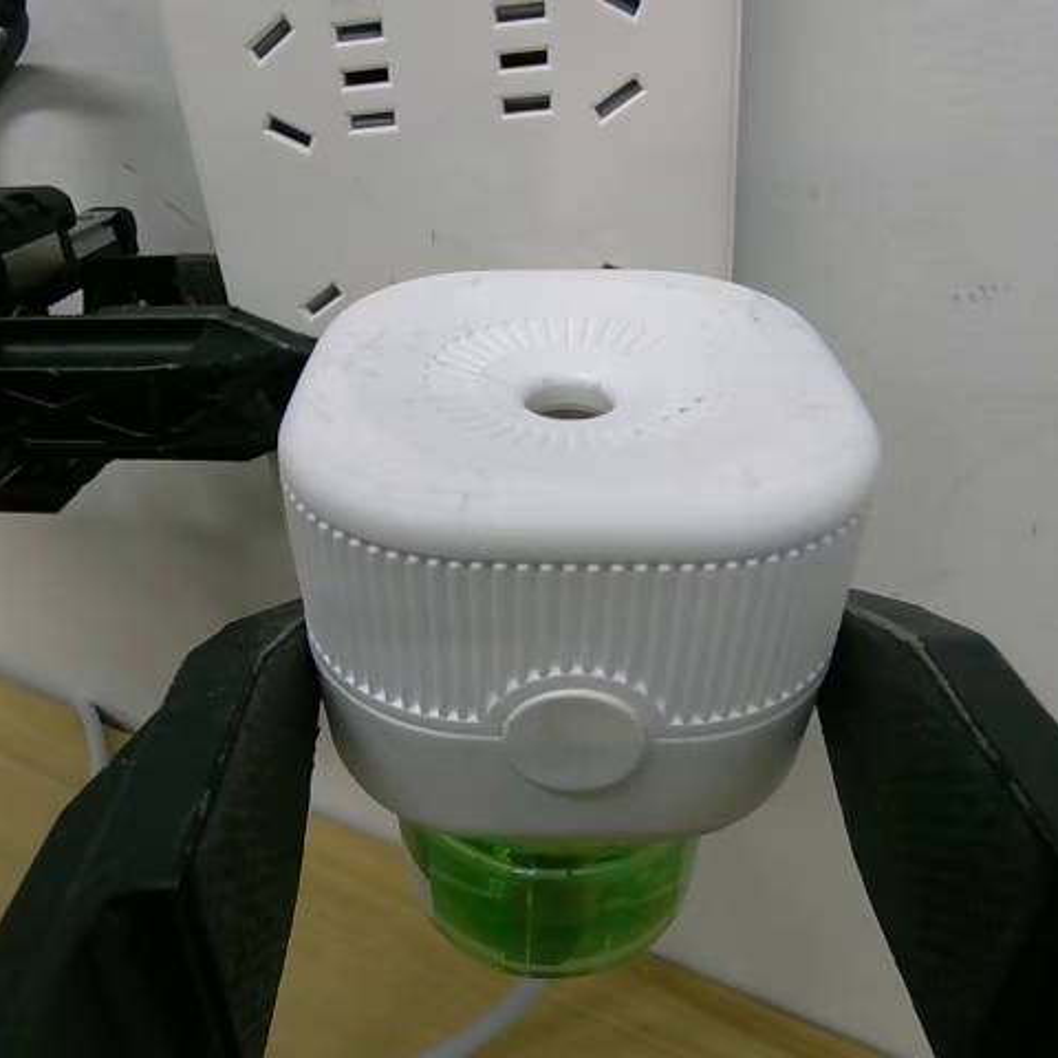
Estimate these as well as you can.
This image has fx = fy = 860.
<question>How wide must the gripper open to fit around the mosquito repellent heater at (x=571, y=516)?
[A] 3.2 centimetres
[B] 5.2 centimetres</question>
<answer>[B] 5.2 centimetres</answer>
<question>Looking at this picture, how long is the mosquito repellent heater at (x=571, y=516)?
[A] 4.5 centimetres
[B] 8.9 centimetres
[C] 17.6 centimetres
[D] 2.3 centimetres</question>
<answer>[B] 8.9 centimetres</answer>
